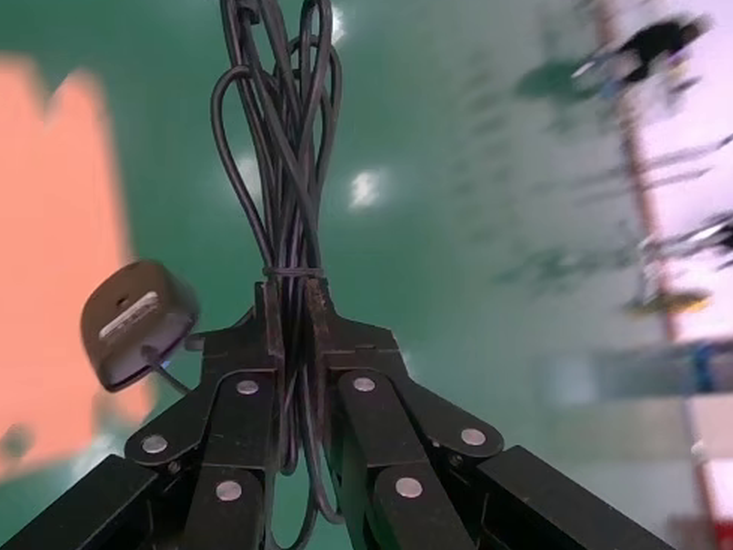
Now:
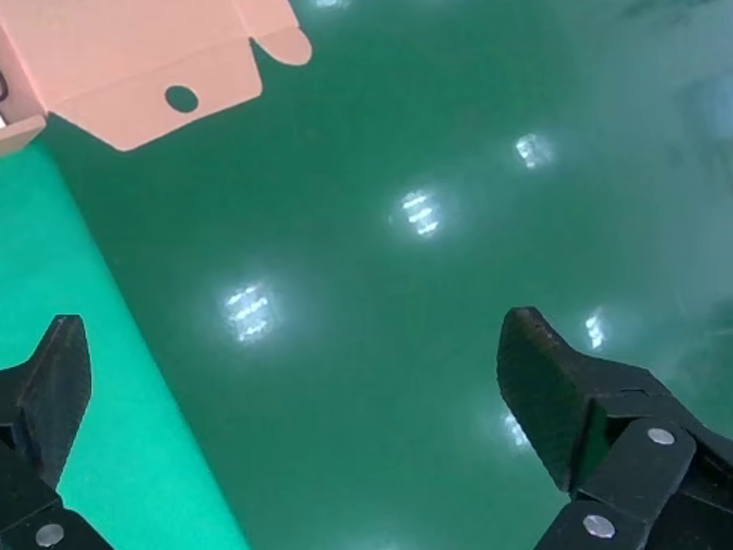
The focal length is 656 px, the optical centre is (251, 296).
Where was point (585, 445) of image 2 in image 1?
on the gripper
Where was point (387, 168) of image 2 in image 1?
hidden
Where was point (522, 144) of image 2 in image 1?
hidden
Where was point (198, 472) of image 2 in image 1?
out of view
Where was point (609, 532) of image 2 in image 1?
on the gripper
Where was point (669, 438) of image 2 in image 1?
on the gripper
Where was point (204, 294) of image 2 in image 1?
out of view
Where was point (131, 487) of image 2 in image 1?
out of view
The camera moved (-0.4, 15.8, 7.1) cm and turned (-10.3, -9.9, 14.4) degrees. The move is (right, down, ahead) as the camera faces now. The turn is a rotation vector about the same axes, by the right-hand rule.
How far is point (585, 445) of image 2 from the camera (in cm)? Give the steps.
In image 1: it moves with the camera, so can't triangulate
Estimated depth ≈ 11.5 cm
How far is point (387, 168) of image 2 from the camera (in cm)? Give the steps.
In image 1: hidden, so can't triangulate
Estimated depth ≈ 68.8 cm
